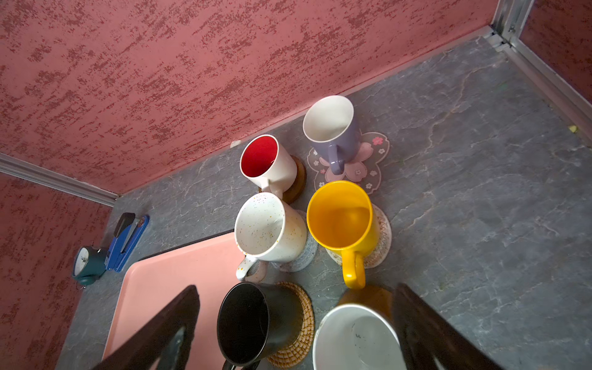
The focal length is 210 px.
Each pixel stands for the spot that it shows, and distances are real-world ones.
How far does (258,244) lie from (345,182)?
0.18 m

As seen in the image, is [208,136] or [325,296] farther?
[208,136]

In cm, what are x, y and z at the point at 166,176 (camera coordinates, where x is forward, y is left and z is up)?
(66.5, 40.1, 0.9)

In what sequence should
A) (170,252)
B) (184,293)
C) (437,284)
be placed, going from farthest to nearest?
(170,252) → (437,284) → (184,293)

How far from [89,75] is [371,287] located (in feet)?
2.02

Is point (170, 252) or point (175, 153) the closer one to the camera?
point (170, 252)

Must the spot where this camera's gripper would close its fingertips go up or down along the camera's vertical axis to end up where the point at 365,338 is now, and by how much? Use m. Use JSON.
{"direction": "down", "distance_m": 0.140}

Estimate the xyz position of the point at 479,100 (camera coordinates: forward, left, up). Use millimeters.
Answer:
(330, -298, 118)

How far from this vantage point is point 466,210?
28.1cm

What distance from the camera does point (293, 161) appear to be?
1.322 ft

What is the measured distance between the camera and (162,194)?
0.63 metres

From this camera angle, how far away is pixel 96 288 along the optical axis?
591 mm

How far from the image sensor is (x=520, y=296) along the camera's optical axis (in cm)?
22.9

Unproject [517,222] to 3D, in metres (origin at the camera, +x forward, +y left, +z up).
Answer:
(0.254, -0.276, -0.049)

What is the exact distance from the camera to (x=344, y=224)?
33.6 cm

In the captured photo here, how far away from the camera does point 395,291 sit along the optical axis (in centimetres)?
9.2

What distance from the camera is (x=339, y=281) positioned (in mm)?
318

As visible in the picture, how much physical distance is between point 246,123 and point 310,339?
458 millimetres

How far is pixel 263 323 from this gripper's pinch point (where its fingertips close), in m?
0.29

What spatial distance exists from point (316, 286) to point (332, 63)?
0.40 m

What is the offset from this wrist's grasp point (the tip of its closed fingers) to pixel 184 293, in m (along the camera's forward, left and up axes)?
(-0.007, 0.044, 0.006)

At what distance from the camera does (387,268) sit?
0.971 feet

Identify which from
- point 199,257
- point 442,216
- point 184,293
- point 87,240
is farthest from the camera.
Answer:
point 87,240

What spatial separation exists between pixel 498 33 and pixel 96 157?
3.306 feet

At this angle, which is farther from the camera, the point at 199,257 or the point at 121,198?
the point at 121,198

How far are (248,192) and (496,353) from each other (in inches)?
17.06

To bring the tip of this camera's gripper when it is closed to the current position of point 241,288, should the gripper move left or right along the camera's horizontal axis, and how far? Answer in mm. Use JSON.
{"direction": "left", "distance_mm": 69}
